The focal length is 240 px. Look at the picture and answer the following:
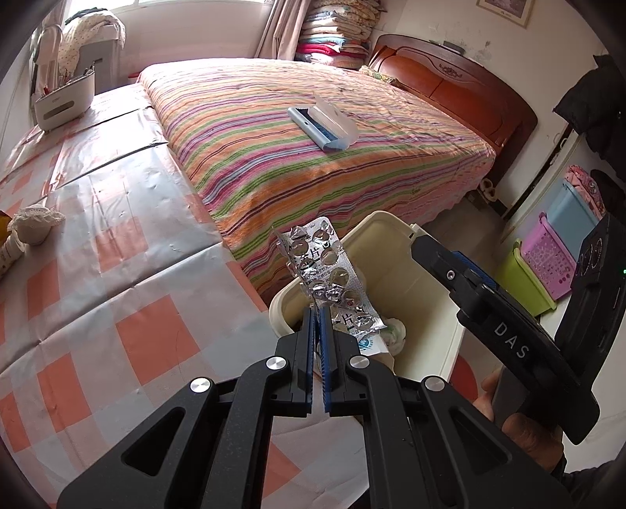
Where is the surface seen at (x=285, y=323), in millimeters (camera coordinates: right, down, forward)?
(-22, 49, 173)

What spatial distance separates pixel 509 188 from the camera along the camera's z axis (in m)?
1.442

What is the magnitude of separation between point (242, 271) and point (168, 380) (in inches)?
4.42

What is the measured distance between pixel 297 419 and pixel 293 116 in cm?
46.5

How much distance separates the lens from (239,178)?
11.65 inches

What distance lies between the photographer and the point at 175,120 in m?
0.393

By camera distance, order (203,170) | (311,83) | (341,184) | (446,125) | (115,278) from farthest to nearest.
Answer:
(446,125) > (311,83) > (341,184) > (203,170) > (115,278)

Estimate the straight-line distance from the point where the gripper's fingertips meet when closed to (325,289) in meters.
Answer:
0.019

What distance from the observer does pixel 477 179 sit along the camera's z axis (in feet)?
4.183

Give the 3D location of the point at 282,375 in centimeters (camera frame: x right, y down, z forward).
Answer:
(-1.1, 3.9, 7.3)

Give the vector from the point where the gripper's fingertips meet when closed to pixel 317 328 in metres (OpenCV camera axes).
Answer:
(0.002, -0.002, -0.022)

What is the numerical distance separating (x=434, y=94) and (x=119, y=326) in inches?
91.48

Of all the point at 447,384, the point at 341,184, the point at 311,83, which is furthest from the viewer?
the point at 311,83

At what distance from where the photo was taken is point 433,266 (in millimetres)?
132

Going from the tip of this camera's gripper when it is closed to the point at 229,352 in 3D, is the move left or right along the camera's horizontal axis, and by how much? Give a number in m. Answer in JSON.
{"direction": "left", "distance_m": 0.061}

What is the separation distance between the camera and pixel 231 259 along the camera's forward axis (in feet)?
0.688

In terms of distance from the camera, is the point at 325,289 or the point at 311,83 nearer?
the point at 325,289

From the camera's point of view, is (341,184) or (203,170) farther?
(341,184)

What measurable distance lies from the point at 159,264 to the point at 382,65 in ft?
8.396

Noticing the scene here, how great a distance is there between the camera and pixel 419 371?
0.228 m

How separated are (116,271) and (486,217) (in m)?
2.097

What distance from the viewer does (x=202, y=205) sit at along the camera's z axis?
244mm

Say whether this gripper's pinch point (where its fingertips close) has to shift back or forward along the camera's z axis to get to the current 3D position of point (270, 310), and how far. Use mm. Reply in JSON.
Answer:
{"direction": "forward", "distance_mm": 54}

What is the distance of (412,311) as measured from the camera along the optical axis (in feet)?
1.111

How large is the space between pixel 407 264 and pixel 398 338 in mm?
104

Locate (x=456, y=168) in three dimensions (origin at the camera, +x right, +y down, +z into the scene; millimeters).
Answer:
(534, -334, 748)
